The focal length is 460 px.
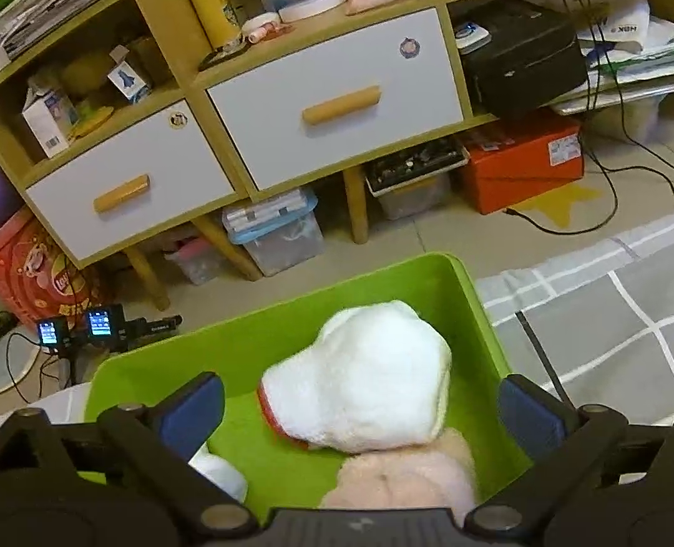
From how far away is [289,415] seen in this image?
236mm

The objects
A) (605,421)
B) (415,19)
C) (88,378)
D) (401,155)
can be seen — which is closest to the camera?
(605,421)

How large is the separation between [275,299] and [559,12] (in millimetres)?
729

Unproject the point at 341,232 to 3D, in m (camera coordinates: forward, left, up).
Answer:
(0.940, -0.008, 0.082)

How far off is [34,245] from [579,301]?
1.03 m

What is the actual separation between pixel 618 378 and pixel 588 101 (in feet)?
2.07

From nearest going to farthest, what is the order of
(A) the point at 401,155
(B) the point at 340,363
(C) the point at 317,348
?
(B) the point at 340,363, (C) the point at 317,348, (A) the point at 401,155

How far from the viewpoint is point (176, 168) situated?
0.73 metres

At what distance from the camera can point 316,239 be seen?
35.61 inches

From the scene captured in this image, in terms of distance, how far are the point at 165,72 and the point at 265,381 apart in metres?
0.67

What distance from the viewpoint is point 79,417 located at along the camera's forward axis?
1.174 feet

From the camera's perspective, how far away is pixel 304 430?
0.770ft

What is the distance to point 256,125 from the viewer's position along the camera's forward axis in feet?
2.29

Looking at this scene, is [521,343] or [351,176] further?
[351,176]

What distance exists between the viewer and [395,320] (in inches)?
9.44

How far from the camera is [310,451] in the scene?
26.7 cm

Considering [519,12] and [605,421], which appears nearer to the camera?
[605,421]

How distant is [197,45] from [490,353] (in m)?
0.76

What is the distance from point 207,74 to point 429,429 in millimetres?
634

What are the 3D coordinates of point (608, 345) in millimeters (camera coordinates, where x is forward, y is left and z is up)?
(241, -161, -43)

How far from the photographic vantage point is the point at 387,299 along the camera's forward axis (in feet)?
0.90

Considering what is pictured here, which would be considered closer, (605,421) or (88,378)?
(605,421)

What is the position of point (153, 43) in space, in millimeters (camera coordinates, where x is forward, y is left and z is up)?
(693, 323, 396)
